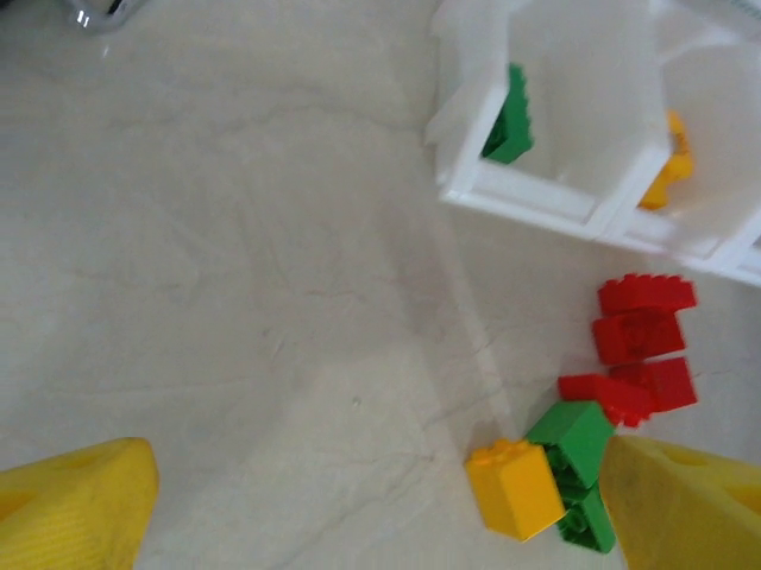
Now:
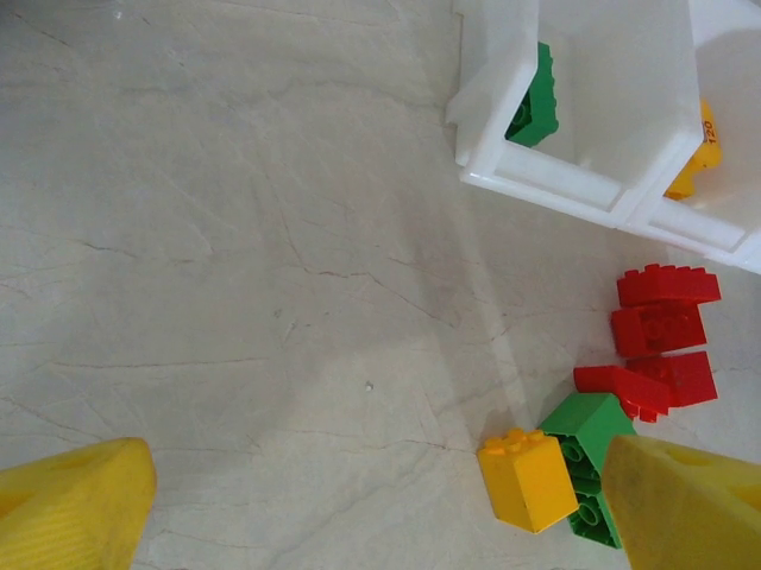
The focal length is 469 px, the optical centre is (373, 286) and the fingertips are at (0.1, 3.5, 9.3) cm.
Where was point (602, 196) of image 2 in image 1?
[577, 210]
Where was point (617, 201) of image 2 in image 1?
[592, 214]
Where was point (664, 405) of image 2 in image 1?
[646, 411]
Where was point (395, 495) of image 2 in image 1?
[385, 509]
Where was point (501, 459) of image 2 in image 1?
[488, 469]
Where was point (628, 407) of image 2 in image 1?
[611, 414]
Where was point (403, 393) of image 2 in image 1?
[390, 408]
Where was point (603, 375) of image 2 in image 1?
[586, 384]
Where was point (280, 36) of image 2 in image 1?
[261, 65]
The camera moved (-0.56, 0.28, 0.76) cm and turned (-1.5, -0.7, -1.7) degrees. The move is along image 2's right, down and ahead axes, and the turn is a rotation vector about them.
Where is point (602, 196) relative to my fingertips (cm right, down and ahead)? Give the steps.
In image 1: (577, 210)
Lens distortion: small
With the camera's turn undone = (577, 210) rotated by (1.5, 0.7, 1.7) degrees = (587, 203)
Shift in x = 587 - 602 = -15 px
Pixels from centre = 587 - 373 = 214 px
Depth = (focal length * move right - pixels from centre * move ahead) / shift = (469 * (-0.56) - 214 * 0.76) / (-15) = (-262.64 - 162.64) / (-15) = -425.28 / (-15) = 28.4 cm
Right of the camera = (x - centre x) * depth / focal length = (602 - 373) * 28.4 / 469 = 13.9 cm
Down from the camera = (y - centre y) * depth / focal length = (196 - 286) * 28.4 / 469 = -5.4 cm
Offset = (right, down, depth) - fingertips = (13.9, -5.4, 28.4) - (0.1, 3.5, 9.3) = (13.8, -8.9, 19.1) cm
If I closed now, would that point be between the fingertips? no
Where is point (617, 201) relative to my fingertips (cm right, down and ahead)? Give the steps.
In image 1: (592, 214)
Lens distortion: small, but the shift is too small to rely on once the turn is undone
Depth by eye ≈ 29.0 cm
Right of the camera ≈ 15.3 cm
Down from the camera ≈ -5.4 cm
Offset = (right, down, depth) - fingertips = (15.3, -5.4, 29.0) - (0.1, 3.5, 9.3) = (15.2, -8.9, 19.7) cm
If I closed now, would that point be between the fingertips? no
